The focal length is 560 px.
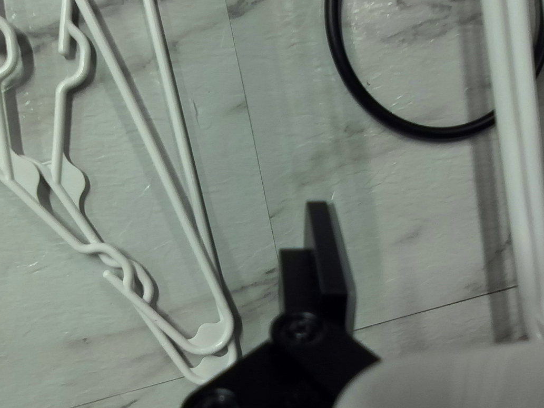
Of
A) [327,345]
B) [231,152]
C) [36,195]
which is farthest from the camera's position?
[231,152]

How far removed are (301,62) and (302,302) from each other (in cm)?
26.5

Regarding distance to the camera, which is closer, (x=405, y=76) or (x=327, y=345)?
(x=327, y=345)

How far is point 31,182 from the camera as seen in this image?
0.317m

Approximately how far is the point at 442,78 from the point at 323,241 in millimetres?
291

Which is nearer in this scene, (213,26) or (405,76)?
(213,26)

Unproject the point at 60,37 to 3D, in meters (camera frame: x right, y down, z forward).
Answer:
(-0.120, -0.094, 0.319)

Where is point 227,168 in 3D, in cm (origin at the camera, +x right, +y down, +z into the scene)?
(-2.8, -2.2, 34.9)

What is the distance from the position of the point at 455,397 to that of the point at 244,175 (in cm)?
28.8

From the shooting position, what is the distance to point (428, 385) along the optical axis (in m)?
0.072

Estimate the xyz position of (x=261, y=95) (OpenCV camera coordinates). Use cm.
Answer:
(-0.7, -6.7, 35.1)

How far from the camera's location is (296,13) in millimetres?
354

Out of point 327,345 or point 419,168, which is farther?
point 419,168

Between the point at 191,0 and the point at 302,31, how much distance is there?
2.77 inches

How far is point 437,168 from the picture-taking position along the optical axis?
384 mm

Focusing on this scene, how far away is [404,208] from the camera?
1.249 ft

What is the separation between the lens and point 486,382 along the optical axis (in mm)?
72

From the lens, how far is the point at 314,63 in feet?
1.176

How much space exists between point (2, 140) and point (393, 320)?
272 millimetres

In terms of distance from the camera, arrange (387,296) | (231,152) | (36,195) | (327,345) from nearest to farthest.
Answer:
(327,345), (36,195), (231,152), (387,296)

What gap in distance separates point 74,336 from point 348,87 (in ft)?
0.760

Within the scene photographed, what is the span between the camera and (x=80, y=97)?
0.325 meters

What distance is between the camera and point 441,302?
393 mm
